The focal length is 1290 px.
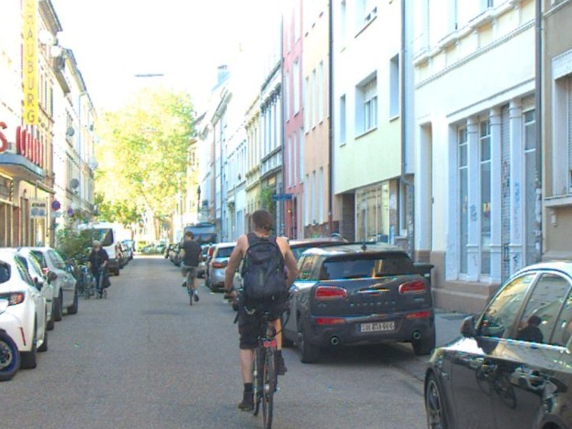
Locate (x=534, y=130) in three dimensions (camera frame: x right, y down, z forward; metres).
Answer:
(4.18, -1.34, 21.77)

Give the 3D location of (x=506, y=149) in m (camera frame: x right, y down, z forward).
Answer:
(3.91, -1.10, 22.98)

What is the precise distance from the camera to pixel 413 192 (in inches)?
1159

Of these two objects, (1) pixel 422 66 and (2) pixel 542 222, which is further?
(1) pixel 422 66

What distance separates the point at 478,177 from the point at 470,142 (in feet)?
2.17

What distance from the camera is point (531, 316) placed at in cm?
768

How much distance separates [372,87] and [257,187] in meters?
37.0

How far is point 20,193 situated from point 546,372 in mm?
52377

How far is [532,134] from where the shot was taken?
2179 cm

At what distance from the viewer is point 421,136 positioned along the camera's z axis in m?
29.0

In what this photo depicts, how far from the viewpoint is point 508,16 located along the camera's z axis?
72.8 ft

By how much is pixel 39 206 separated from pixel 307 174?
69.4 ft

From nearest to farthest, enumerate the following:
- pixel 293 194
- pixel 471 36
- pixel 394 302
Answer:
pixel 394 302 < pixel 471 36 < pixel 293 194

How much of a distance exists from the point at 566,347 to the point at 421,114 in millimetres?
22368

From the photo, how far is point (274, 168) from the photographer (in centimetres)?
6161

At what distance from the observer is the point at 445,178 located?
2666cm

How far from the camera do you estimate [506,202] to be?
22.9 metres

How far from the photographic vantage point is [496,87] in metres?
22.7

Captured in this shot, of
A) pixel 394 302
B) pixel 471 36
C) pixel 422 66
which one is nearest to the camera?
pixel 394 302

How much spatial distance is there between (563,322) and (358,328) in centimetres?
932

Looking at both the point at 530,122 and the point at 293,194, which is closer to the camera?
the point at 530,122

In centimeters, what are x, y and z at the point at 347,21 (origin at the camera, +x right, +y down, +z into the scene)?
(187, -560, 3950)

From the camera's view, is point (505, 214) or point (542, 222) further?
point (505, 214)
